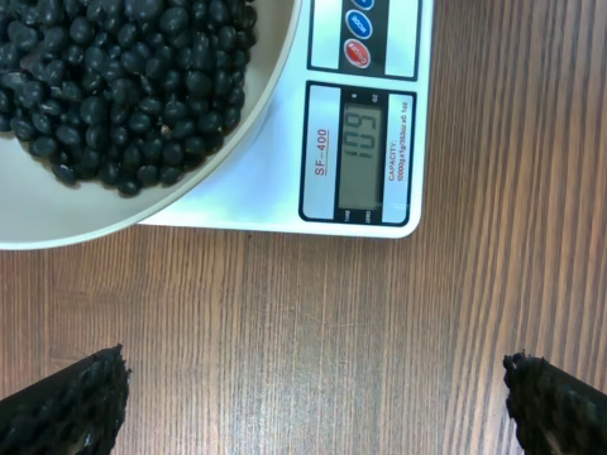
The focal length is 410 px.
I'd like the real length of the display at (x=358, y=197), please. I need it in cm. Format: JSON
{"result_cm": 5.1}
